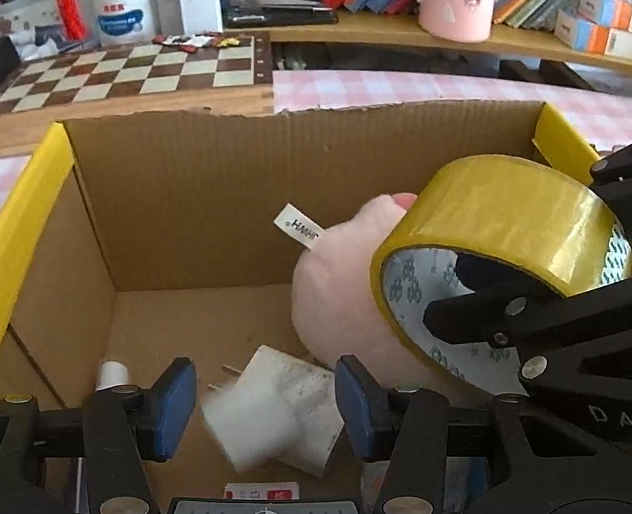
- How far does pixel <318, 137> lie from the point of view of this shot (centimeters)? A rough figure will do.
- roughly 21 cm
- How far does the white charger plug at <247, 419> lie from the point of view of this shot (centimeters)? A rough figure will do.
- roughly 19 cm
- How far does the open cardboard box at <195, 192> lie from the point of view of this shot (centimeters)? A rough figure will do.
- roughly 22 cm
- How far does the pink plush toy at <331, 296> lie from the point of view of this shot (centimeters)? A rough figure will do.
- roughly 19 cm
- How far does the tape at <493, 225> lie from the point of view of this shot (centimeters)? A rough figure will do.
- roughly 13 cm
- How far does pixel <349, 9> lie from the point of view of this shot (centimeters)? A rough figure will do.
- roughly 53 cm
